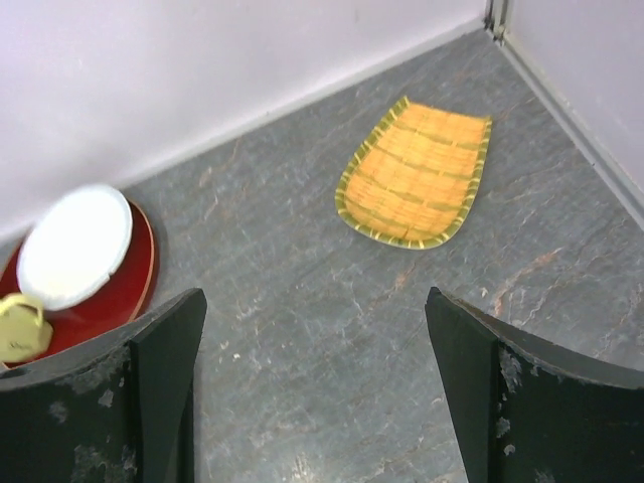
1. depth from camera for pixel (343, 376)
(in mm) Digits only.
461
2. From the camera, how far is pixel (204, 231) (mm)? Digits only.
600
3. How much farther into the scene does pixel (52, 194) lie than pixel (16, 62) (mm)? Digits only.
194
4. Find how much deeper pixel (374, 461) is than pixel (158, 330) in this image. (in mm) Digits only.
311
5. From this vantage point, how far off is pixel (473, 53) (mm)? Digits only.
591
